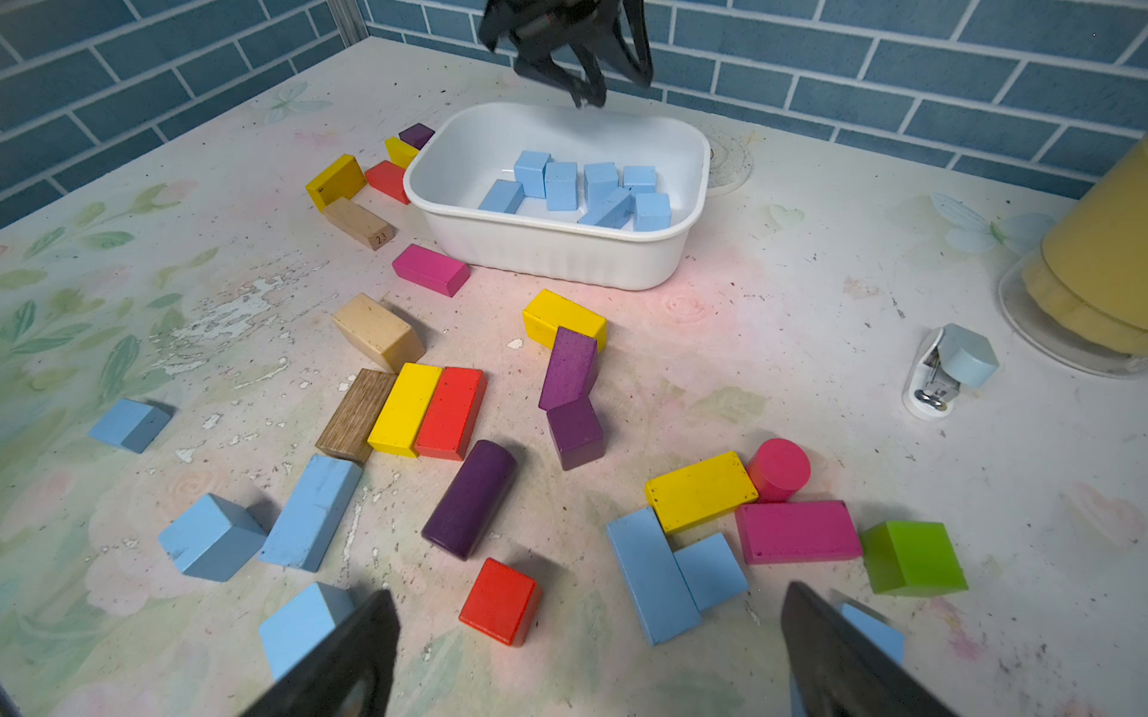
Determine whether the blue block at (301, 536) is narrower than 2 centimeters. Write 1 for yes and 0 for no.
0
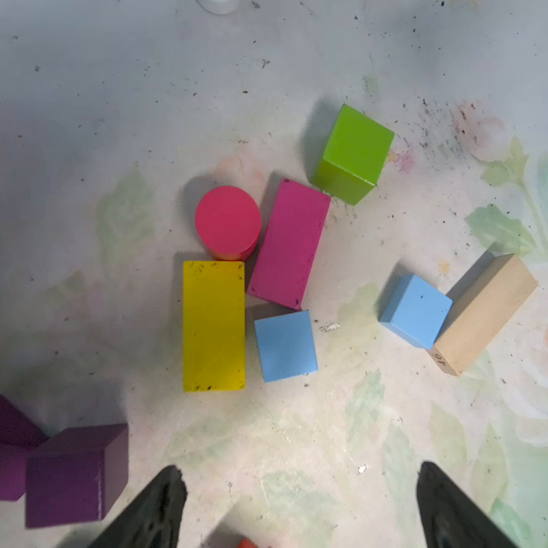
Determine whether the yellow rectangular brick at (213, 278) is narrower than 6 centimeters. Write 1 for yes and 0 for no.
1
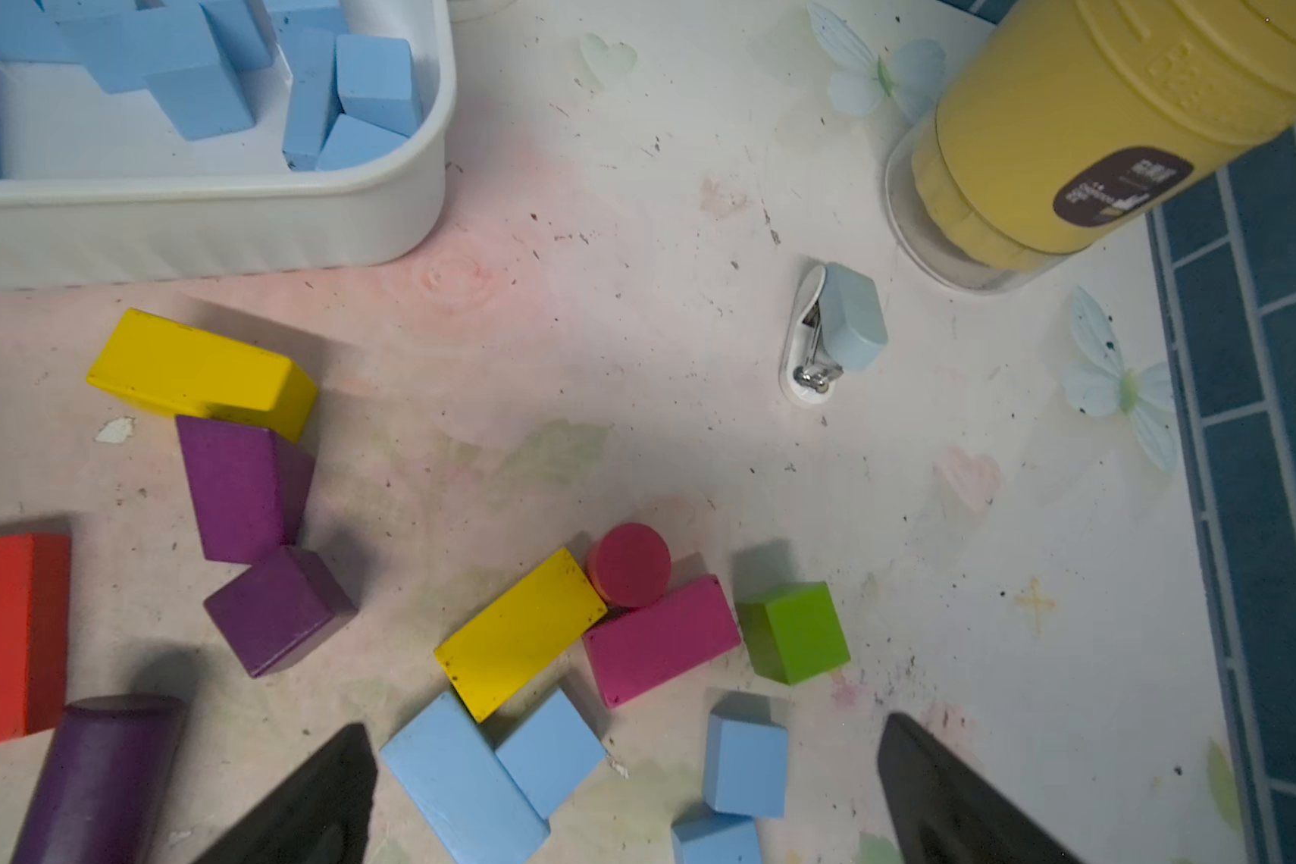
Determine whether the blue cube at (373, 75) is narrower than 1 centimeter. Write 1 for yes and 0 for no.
0
